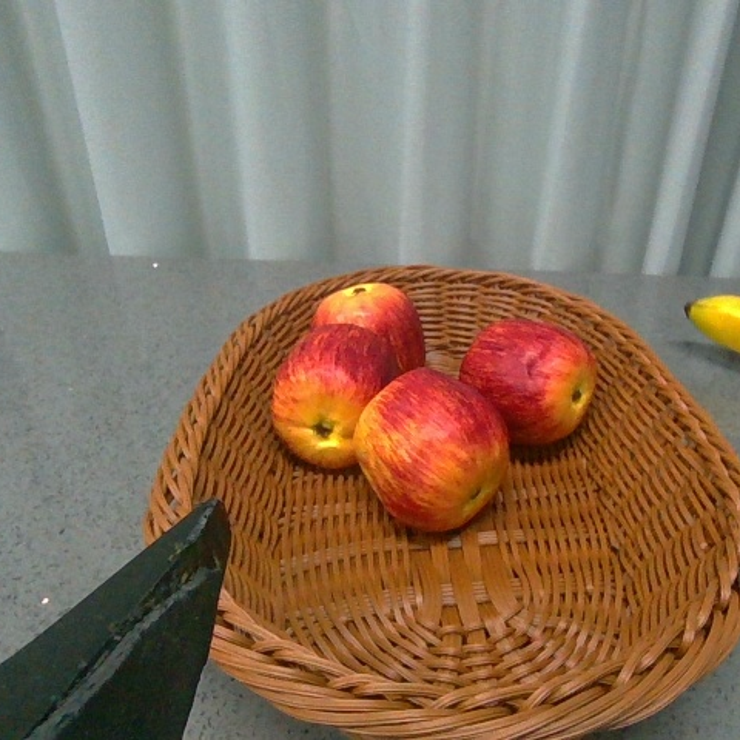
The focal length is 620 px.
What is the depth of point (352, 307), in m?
0.359
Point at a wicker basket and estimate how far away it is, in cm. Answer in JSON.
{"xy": [561, 617], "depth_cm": 24.9}
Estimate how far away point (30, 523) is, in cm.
30.5
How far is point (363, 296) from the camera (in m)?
0.366
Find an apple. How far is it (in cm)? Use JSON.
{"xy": [430, 440], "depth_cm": 25.8}
